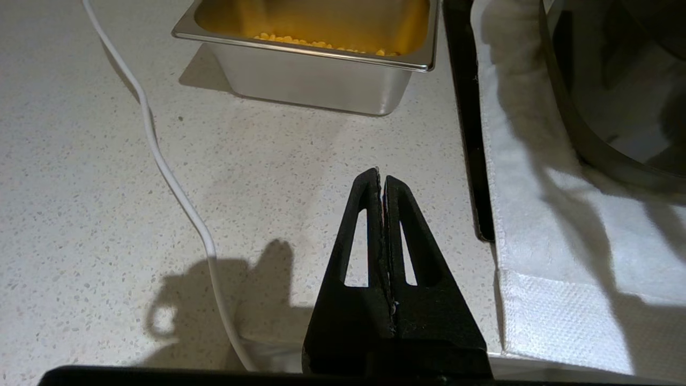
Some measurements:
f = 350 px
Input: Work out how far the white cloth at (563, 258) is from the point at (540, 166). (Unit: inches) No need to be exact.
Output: 4 inches.
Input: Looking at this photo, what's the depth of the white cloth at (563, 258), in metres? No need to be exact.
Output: 0.31 metres.
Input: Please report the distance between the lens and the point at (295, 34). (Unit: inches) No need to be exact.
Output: 18 inches.
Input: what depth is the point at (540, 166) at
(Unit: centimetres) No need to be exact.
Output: 37 centimetres.
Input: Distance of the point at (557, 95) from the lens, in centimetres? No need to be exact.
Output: 40 centimetres.
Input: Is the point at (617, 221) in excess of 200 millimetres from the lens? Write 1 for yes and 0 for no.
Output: 1
